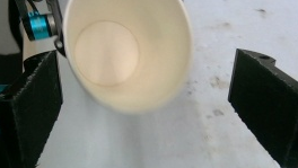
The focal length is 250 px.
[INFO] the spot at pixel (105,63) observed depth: 6.3 inches
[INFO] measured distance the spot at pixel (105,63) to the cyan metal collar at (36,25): 1.9 inches
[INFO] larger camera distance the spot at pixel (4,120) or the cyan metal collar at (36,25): The cyan metal collar at (36,25)
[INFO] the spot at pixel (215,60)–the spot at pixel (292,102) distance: 7.1 inches
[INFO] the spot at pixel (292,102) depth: 3.1 inches
